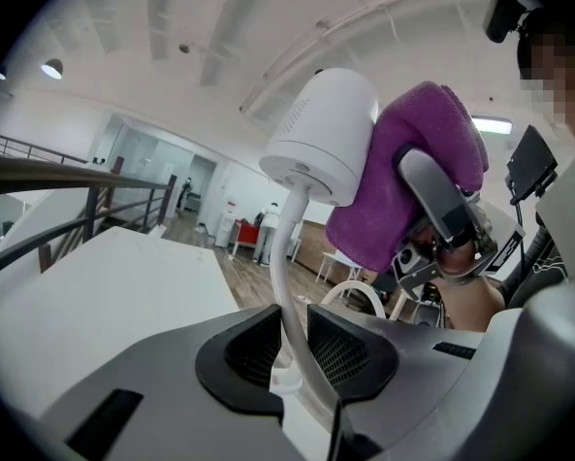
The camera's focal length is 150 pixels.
Measured from the camera, the surface at <193, 115> is 276 cm away.
The estimated depth of the surface at <188, 127> from the camera is 281 cm.
Given the surface at <200, 232> and the surface at <228, 154>, the farther one from the lens is the surface at <200, 232>.
The surface at <354, 272> lies at roughly 310 cm from the camera.
The segment joining the surface at <318, 238> and the surface at <228, 154> has a length of 353 cm.
The surface at <237, 122> lies at a distance from the surface at <193, 115> of about 114 cm.
